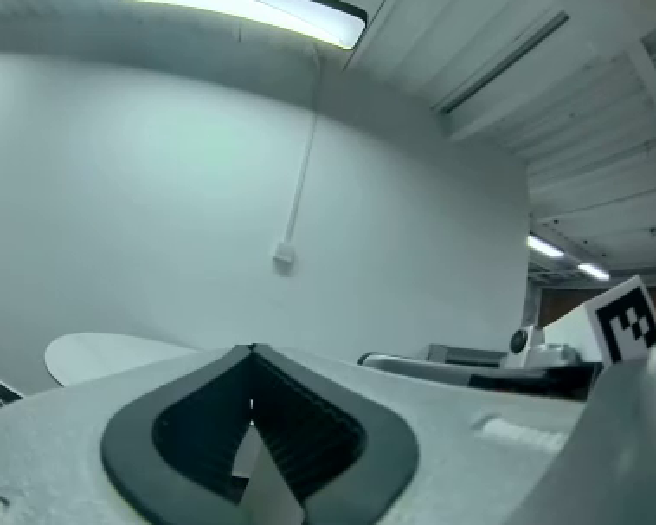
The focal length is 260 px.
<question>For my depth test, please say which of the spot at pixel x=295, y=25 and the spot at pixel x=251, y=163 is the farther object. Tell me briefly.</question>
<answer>The spot at pixel x=251, y=163 is further away.</answer>
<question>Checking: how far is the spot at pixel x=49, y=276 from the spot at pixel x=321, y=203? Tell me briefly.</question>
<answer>Somewhere around 1.52 m.</answer>
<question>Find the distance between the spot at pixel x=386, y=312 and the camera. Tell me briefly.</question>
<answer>The camera is 1.49 m from the spot at pixel x=386, y=312.</answer>
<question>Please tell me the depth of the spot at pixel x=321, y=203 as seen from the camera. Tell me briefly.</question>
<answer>Looks like 1.37 m.</answer>
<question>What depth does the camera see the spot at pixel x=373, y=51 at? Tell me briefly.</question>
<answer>Estimated at 1.29 m.</answer>
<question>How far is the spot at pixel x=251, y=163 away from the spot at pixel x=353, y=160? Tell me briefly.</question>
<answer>Roughly 0.59 m.</answer>
